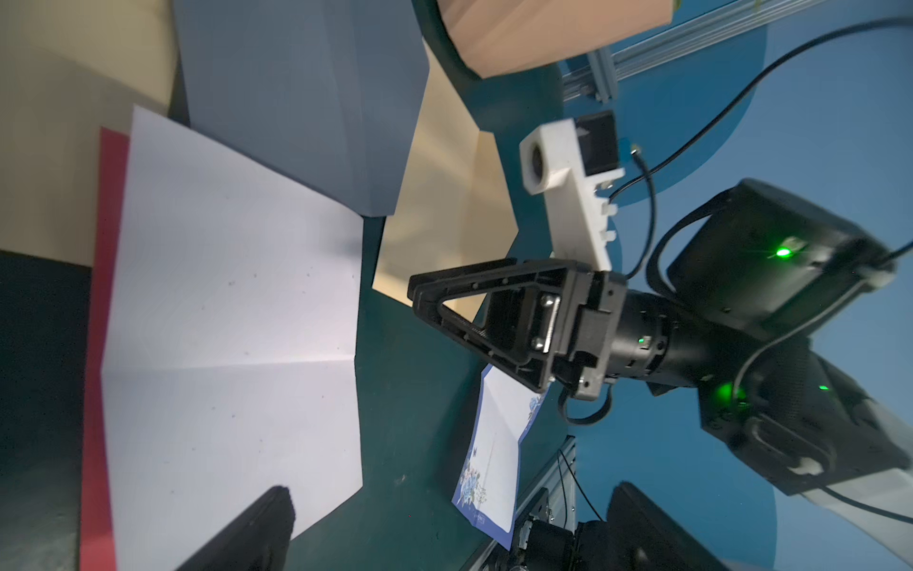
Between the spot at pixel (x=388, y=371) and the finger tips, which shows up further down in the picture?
In the picture, the finger tips appear further down.
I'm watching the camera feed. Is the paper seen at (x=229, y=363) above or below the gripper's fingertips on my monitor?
In the shot, the paper seen at (x=229, y=363) is above the gripper's fingertips.
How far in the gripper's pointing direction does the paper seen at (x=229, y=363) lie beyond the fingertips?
That'd be 0.065 meters.
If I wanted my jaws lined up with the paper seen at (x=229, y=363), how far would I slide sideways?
Roughly 0.108 meters left for the paper seen at (x=229, y=363).
